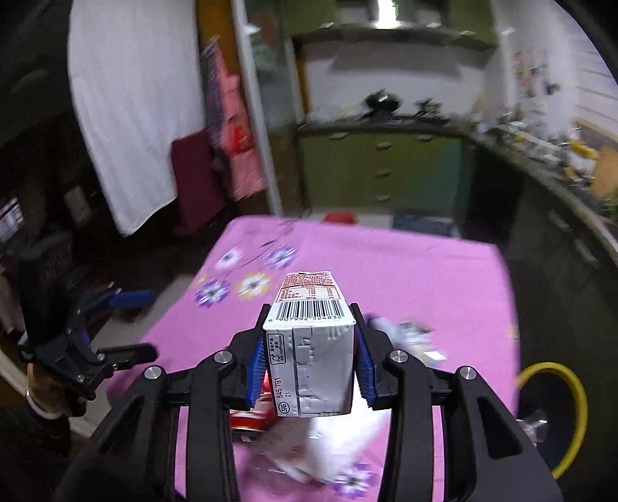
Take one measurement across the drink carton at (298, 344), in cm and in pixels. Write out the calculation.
True size ≈ 3.5 cm
Edge pixels: (265, 345), (354, 343)
Size in pixels = √((354 - 265)² + (345 - 343)²) = 89 px
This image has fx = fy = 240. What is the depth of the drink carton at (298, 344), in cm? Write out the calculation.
Depth = focal length · true size / size in pixels = 240 · 3.5 / 89 = 9.4 cm
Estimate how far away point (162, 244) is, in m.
1.569
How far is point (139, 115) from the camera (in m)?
0.739
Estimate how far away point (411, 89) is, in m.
1.576
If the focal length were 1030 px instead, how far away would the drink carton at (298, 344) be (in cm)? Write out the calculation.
Depth = focal length · true size / size in pixels = 1030 · 3.5 / 89 = 40.5 cm
